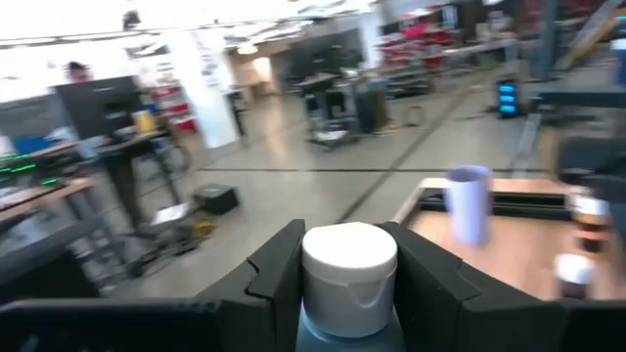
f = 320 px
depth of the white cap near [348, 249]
The z-distance from the camera to the white cap near [348, 249] is 0.083 m.
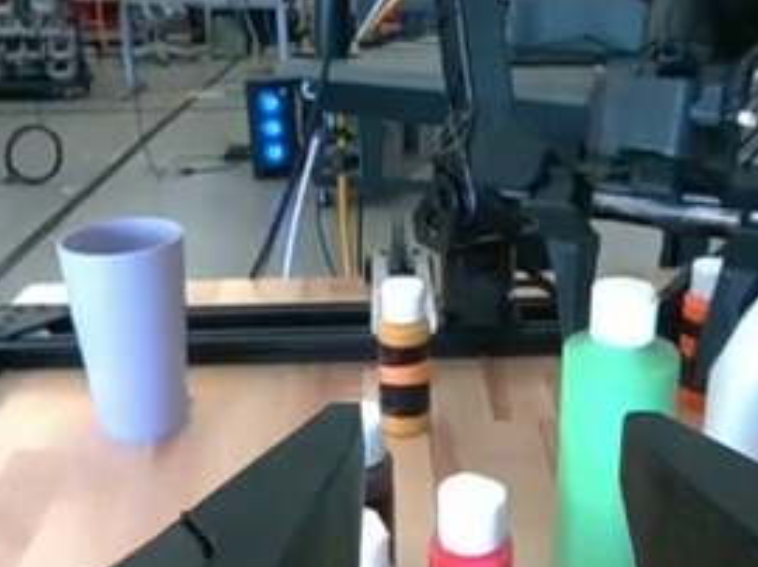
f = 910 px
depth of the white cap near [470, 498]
The z-distance from the camera to the white cap near [470, 498] is 0.351 m.
